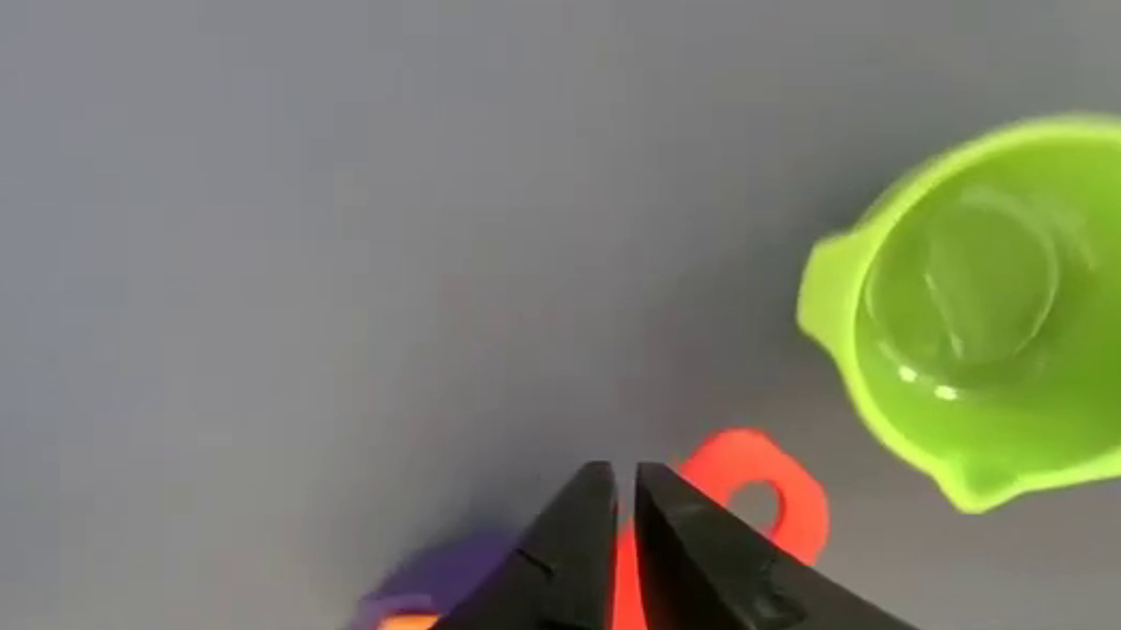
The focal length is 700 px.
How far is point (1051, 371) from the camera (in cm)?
14.6
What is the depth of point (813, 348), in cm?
16.3
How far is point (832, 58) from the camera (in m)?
0.145
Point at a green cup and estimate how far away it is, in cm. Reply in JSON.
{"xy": [1029, 307], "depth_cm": 14.8}
